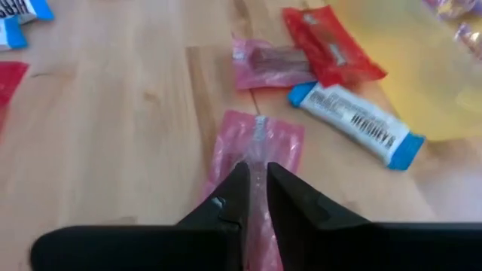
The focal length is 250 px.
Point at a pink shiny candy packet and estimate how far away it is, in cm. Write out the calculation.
Pixel: (272, 67)
Opposite edges: (234, 64), (307, 60)
Size in pixels = √((307 − 234)² + (64 − 60)²) = 73 px
Real size ≈ 5.9 cm
Distance from the camera = focal length × real size / size in pixels = 250 × 5.9 / 73 = 20.2 cm
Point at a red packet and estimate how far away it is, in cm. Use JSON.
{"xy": [343, 66], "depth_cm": 18.6}
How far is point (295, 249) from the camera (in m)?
0.074
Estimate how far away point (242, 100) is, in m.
0.186
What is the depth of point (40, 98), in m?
0.178
